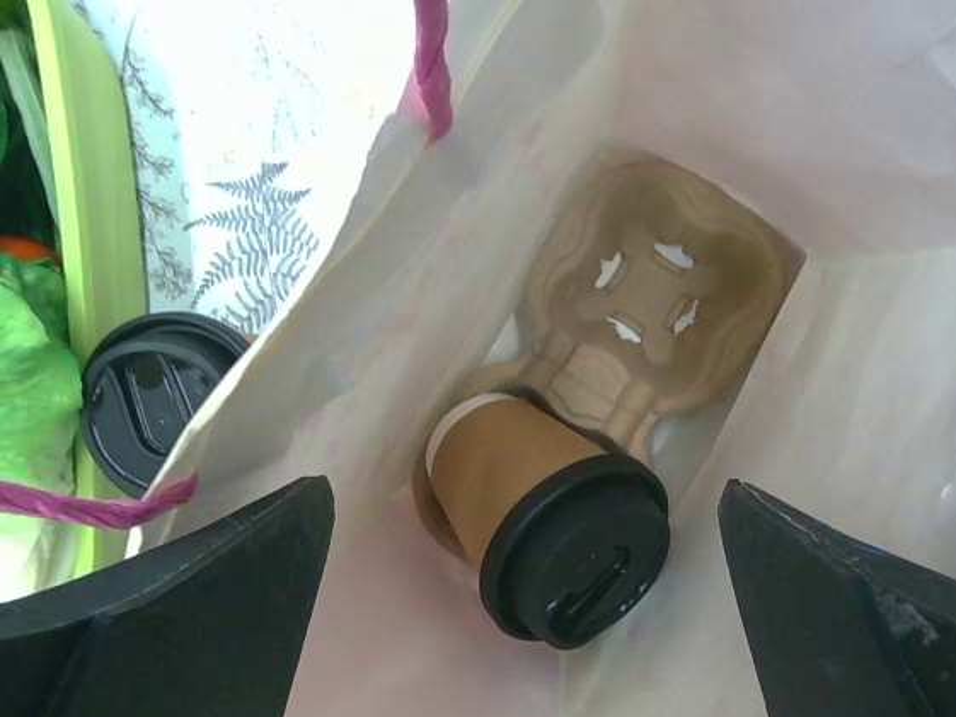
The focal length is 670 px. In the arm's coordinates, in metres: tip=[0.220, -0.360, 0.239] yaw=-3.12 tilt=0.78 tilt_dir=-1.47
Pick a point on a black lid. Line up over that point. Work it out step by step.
Black lid: pixel (157, 367)
Where the gripper would land: (560, 417)
Gap right in the picture: about -0.162 m
Gap up in the picture: about 0.027 m
Picture right, in the arm's axes = (cos(yaw), sin(yaw)) = (cos(-3.12), sin(-3.12)) = (-1.000, -0.022)
Picture up, in the arm's axes = (-sin(yaw), cos(yaw)) = (0.022, -1.000)
Move = gap right * picture right + gap up * picture up = -0.162 * (-1.000, -0.022) + 0.027 * (0.022, -1.000) = (0.163, -0.023) m
Goal = tip + move = (0.220, -0.360) + (0.163, -0.023) = (0.383, -0.383) m
Length of the move = sqrt(0.163^2 + (-0.023)^2) = 0.165 m
Lined up to begin with (within 0.02 m)? 0.165 >= 0.02, so no
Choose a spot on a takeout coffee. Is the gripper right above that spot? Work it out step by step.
Takeout coffee: pixel (558, 518)
Where the gripper would land: (560, 417)
Gap right in the picture: about 0.003 m
Gap up in the picture: about -0.027 m
Picture right, in the arm's axes = (cos(yaw), sin(yaw)) = (cos(-3.12), sin(-3.12)) = (-1.000, -0.022)
Picture up, in the arm's axes = (-sin(yaw), cos(yaw)) = (0.022, -1.000)
Move = gap right * picture right + gap up * picture up = 0.003 * (-1.000, -0.022) + (-0.027) * (0.022, -1.000) = (-0.004, 0.027) m
Goal = tip + move = (0.220, -0.360) + (-0.004, 0.027) = (0.216, -0.333) m
Length of the move = sqrt((-0.004)^2 + 0.027^2) = 0.027 m
Lined up (within 0.02 m)? 0.027 >= 0.02, so no
